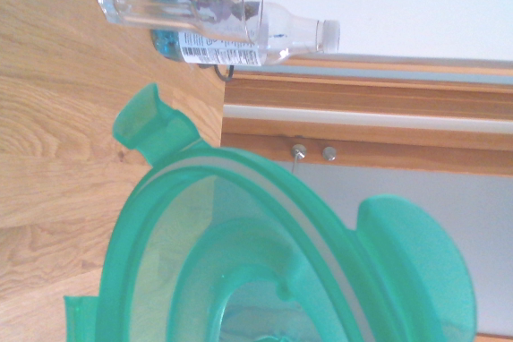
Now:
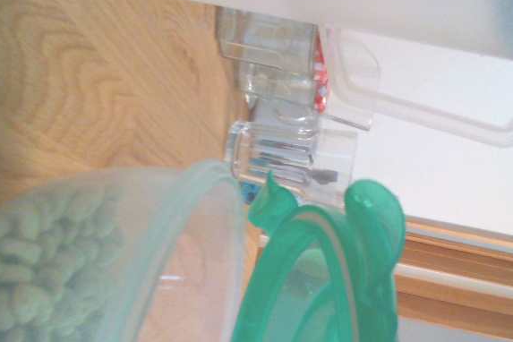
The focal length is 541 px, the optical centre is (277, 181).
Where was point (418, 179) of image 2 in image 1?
[397, 10]
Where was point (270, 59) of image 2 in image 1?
out of view
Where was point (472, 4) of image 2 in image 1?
out of view
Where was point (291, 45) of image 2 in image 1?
out of view
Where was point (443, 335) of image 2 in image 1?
[475, 181]
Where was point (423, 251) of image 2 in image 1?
[448, 99]
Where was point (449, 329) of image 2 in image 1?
[481, 174]
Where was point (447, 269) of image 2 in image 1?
[474, 114]
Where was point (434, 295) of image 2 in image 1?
[464, 144]
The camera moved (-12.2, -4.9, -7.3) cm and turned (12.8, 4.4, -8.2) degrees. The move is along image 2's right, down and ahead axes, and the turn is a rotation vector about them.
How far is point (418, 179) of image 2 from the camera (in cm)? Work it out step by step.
Match in image 1: (397, 10)
Lens distortion: small
Corrected for the turn = (397, 10) rotated by (-12.8, -4.4, 8.2) degrees = (364, 152)
Parallax in x = 364 − 418 = -54 px
Pixels from centre = 364 − 277 = 87 px
Depth = (focal length × move right − pixels from centre × move ahead) / parallax = (541 × (-12.2) − 87 × (-7.3)) / (-54) = (-6600.2 − (-635.1)) / (-54) = -5965.1 / (-54) = 110.5 cm
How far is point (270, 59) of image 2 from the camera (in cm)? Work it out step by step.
Match in image 1: out of view, so can't triangulate
Depth by eye ≈ 50.4 cm
